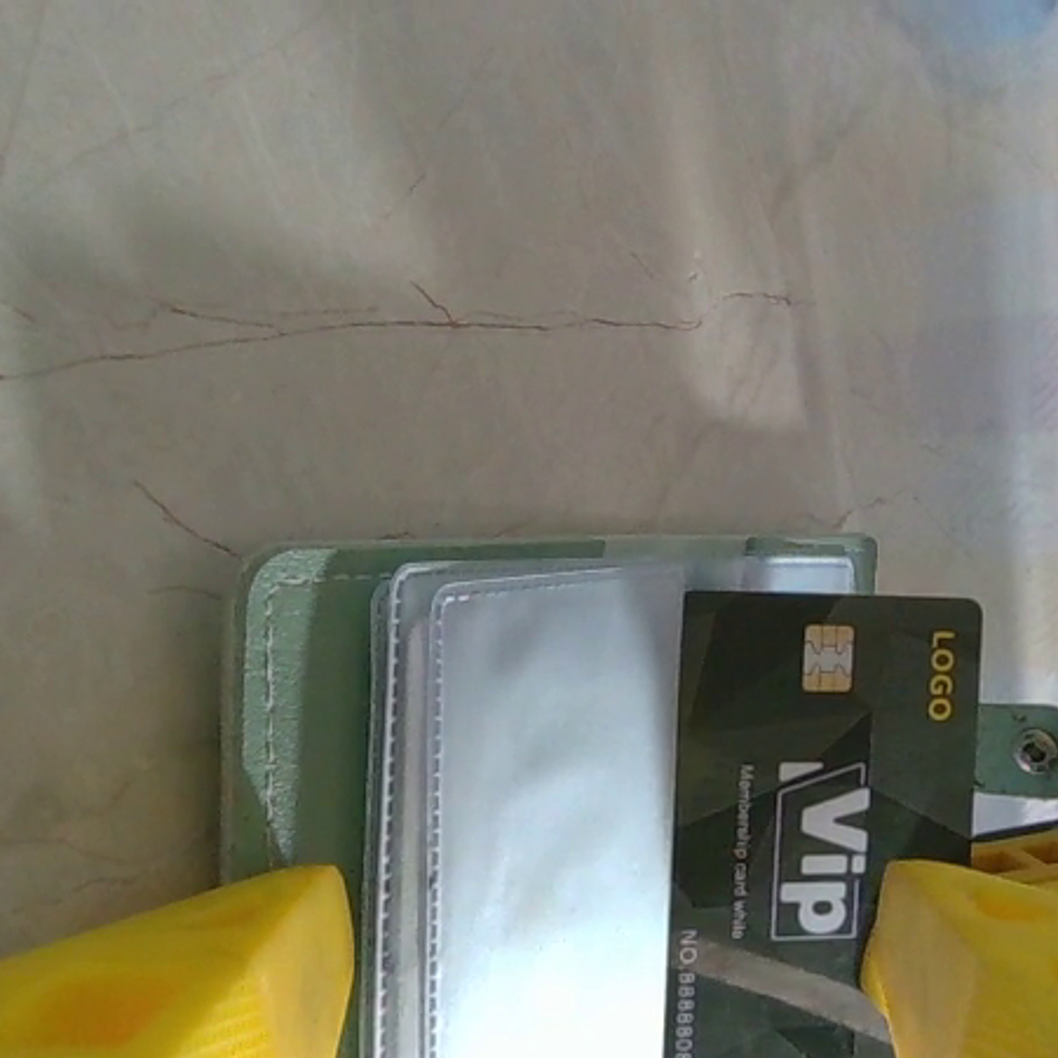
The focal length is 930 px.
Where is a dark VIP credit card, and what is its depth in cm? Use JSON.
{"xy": [829, 709], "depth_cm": 14.8}
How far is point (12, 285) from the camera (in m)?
0.076
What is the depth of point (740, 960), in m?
0.149
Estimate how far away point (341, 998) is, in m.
0.090
